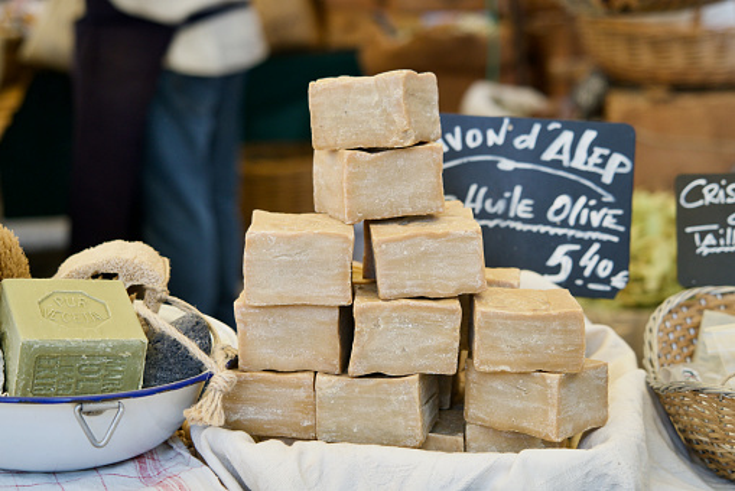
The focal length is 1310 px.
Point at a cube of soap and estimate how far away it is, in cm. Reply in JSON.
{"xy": [539, 400], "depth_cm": 79.0}
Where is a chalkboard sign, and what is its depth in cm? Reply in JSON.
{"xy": [546, 195], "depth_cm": 98.7}
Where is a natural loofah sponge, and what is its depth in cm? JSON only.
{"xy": [123, 267], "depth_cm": 81.6}
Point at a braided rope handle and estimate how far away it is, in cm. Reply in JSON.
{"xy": [211, 363], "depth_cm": 77.7}
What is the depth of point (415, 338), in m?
0.797
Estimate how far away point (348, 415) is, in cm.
80.5
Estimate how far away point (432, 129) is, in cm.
83.0
